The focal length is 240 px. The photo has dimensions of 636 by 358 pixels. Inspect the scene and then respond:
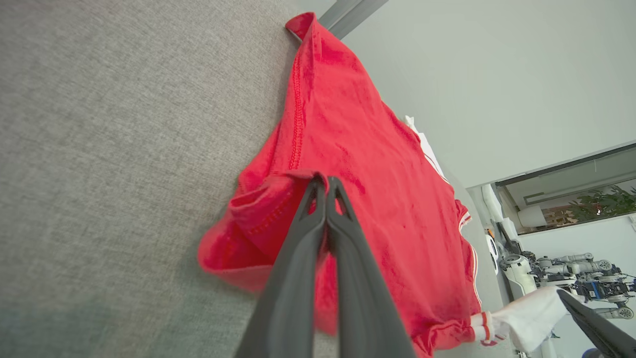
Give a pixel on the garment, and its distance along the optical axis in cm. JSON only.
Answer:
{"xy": [378, 199], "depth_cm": 23.9}

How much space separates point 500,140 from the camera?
0.883 meters

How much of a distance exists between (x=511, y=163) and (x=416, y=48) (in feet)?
2.333

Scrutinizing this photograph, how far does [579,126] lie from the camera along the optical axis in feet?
2.603

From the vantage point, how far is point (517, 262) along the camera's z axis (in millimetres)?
2197

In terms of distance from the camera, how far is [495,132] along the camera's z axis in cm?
85.1

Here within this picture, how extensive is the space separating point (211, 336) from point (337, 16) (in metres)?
0.662

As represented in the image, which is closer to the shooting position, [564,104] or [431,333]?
[431,333]

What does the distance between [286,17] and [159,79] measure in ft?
0.561

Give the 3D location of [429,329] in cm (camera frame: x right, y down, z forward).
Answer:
(10.2, 14.5, 21.8)

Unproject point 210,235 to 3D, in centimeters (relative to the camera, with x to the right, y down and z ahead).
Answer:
(-5.4, 3.3, 12.2)

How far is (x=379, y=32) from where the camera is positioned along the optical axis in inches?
23.81

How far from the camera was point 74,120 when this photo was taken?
0.101 metres

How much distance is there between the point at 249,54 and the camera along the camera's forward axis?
0.616 feet

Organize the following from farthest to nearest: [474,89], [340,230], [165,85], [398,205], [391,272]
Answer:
[474,89] → [398,205] → [391,272] → [165,85] → [340,230]

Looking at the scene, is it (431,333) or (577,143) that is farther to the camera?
(577,143)

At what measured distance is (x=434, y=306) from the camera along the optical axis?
0.829ft

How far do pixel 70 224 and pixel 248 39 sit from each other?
0.553 ft
